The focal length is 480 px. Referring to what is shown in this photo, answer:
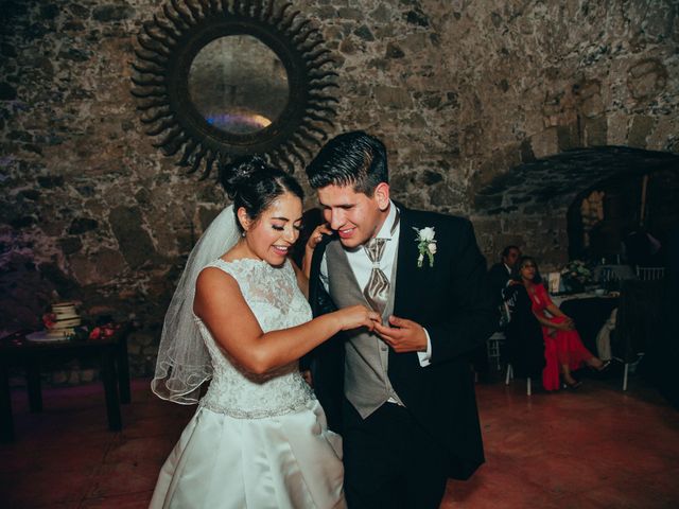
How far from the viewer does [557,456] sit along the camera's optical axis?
3.03 m

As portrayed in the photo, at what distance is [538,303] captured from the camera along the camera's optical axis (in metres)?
4.36

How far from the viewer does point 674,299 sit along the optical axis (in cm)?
346

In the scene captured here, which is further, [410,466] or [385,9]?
[385,9]

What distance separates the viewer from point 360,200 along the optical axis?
1.68 m

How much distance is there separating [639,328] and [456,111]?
2.95m

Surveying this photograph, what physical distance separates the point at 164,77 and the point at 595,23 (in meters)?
3.86

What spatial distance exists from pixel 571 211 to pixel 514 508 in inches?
254

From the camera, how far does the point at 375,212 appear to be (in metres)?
1.72

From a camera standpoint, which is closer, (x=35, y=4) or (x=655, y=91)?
(x=655, y=91)

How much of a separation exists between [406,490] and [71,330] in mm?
3168

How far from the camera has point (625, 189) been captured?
7.84 meters

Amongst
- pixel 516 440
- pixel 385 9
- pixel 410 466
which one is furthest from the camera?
pixel 385 9

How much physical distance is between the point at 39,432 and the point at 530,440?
3638mm

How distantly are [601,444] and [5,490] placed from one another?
3.69m

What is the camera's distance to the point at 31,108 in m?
4.63

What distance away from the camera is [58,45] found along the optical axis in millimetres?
4648

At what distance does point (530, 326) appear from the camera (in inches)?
160

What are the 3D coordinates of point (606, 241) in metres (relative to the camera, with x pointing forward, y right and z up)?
(8.02, 4.41, 0.22)

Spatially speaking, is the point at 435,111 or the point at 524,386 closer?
the point at 524,386

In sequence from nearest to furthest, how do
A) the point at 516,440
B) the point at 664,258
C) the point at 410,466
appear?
the point at 410,466
the point at 516,440
the point at 664,258

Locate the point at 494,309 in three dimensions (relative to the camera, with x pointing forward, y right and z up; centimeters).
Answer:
(168, 54, -19)

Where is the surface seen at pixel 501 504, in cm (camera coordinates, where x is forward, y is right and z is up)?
(254, 85, -131)
